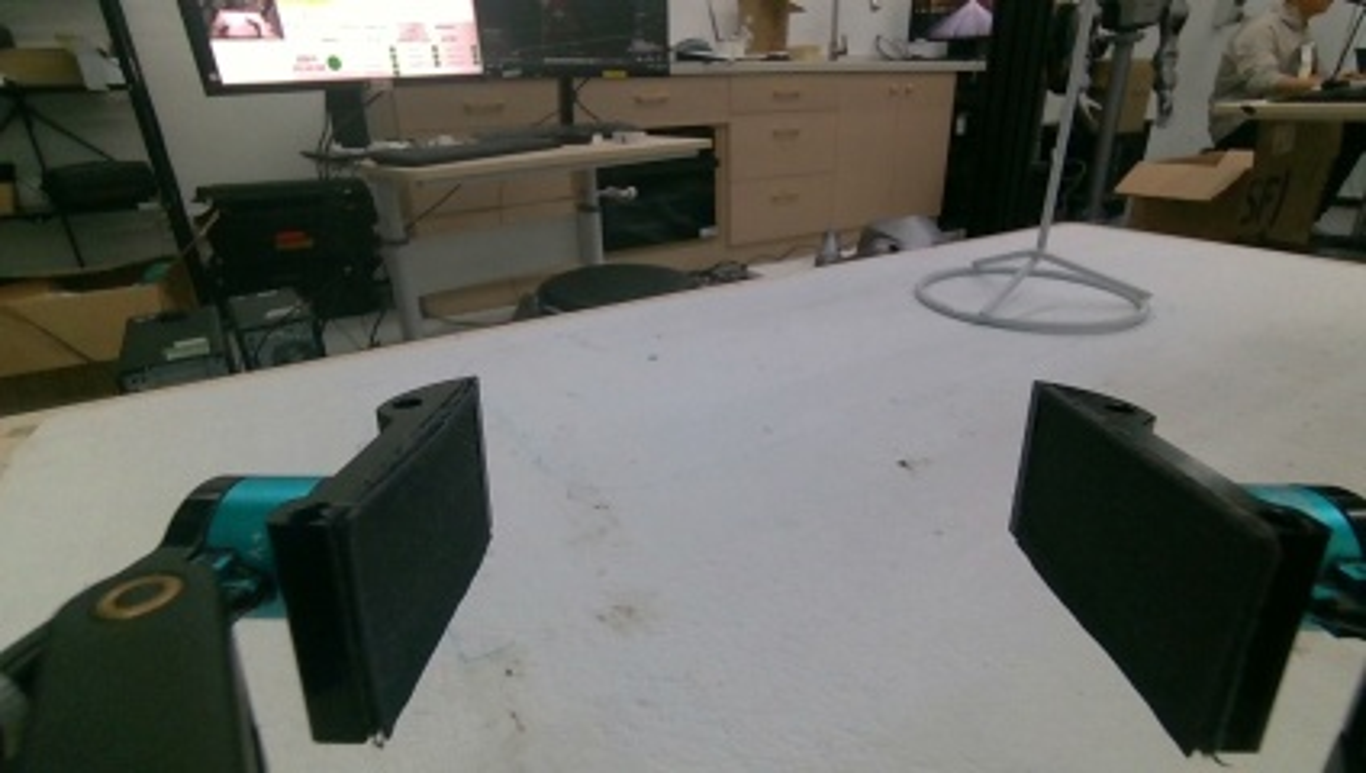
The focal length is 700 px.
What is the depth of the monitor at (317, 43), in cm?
141.3
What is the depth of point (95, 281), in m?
2.02
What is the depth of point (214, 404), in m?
0.33
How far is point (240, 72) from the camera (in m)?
1.33
